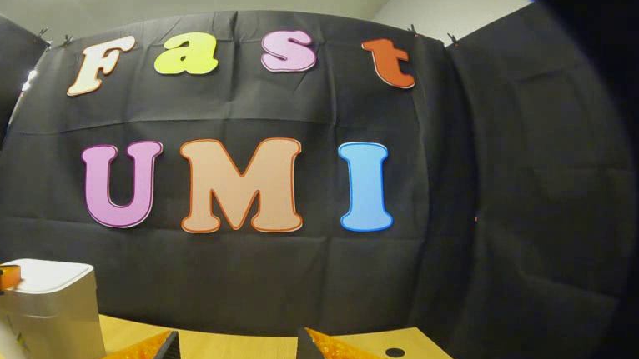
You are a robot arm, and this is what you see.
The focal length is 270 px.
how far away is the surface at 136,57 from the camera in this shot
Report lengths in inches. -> Somewhere near 30.8 inches.
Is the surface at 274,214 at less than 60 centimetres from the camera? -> no
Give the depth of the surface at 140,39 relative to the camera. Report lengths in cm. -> That's 81.0 centimetres.
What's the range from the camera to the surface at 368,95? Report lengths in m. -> Looks like 0.903 metres.
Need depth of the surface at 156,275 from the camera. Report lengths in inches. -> The depth is 24.7 inches.
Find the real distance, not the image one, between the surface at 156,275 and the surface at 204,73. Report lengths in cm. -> Roughly 75.3 centimetres.
